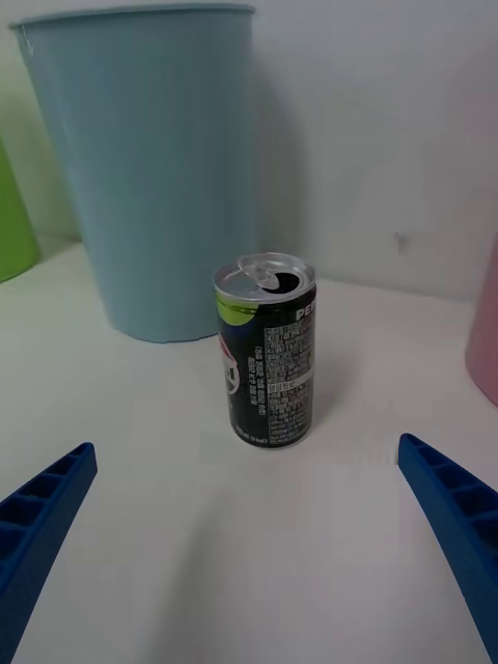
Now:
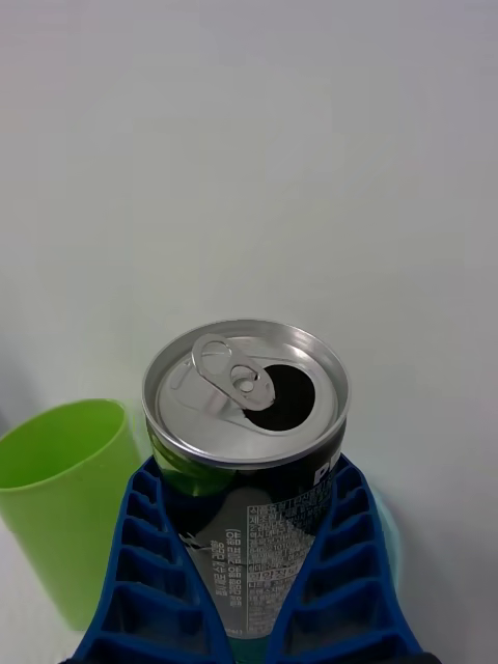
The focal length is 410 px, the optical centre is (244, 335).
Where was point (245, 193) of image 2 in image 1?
out of view
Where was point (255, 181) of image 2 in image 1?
out of view
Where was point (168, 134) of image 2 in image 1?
out of view
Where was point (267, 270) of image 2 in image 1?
out of view
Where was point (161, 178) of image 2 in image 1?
out of view
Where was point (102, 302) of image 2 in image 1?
out of view
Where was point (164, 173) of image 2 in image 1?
out of view
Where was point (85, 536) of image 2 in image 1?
out of view
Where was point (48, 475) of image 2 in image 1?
out of view
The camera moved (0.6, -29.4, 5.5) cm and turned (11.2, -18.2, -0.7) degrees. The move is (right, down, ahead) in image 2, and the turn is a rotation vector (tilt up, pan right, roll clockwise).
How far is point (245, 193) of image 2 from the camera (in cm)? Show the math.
Match in image 1: out of view, so can't triangulate
Estimated depth ~ 27.7 cm
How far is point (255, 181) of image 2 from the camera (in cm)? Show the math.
Match in image 1: out of view, so can't triangulate
Estimated depth ~ 26.7 cm
